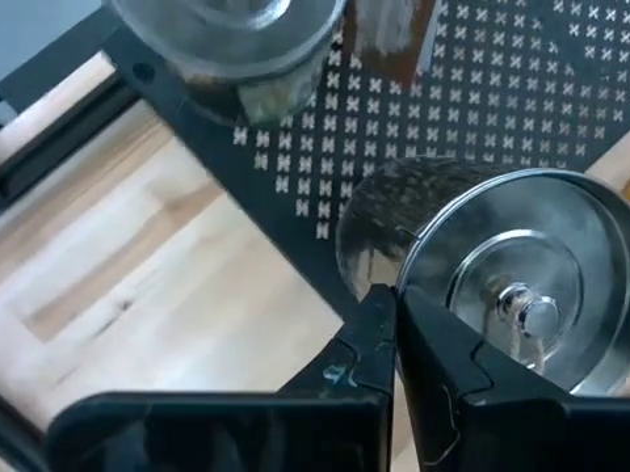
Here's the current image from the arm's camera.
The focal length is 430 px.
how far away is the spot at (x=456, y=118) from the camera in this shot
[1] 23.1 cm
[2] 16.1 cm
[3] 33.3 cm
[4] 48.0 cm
[1]
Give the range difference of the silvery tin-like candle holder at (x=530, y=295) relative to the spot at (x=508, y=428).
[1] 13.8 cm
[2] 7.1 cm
[2]
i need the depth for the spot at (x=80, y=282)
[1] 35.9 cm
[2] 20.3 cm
[1]
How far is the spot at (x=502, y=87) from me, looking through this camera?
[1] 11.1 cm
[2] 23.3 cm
[2]
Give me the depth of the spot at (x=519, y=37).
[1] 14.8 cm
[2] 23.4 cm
[2]
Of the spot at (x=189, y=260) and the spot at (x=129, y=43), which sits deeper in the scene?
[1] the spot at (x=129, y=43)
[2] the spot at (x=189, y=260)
[2]
